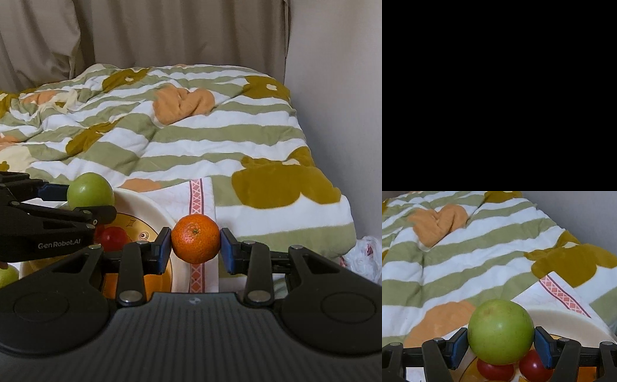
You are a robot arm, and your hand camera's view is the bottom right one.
Prompt: Depth estimate for point <510, 211>, please. Use a full sentence.
Response: The estimated depth of point <510, 211> from the camera is 27.8 inches.

Prompt: In this image, is point <568, 379> over 2 inches away from the camera?
Response: Yes.

Prompt: Range to the striped quilt @ <438, 267>? Use a full sentence.
Response: The scene depth at the striped quilt @ <438, 267> is 21.8 inches.

Prompt: Checking: how far is the striped quilt @ <438, 267> from the green apple @ <501, 332>? Use a full sentence.
Response: The actual distance between the striped quilt @ <438, 267> and the green apple @ <501, 332> is close to 18.5 inches.

Prompt: Which is farther from the spot the photo was taken from, point <484, 279> or the green apple @ <501, 332>? Use a full sentence.
Response: Given point <484, 279> and the green apple @ <501, 332>, the farther one from the lens is point <484, 279>.

Prompt: Work out how far point <432, 363> is from the camera's viewpoint. Use a full sentence.
Response: The scene depth at point <432, 363> is 3.1 inches.

Prompt: For this image, determine the depth of point <421, 244>. Use a full sentence.
Response: The image puts point <421, 244> at a depth of 22.4 inches.

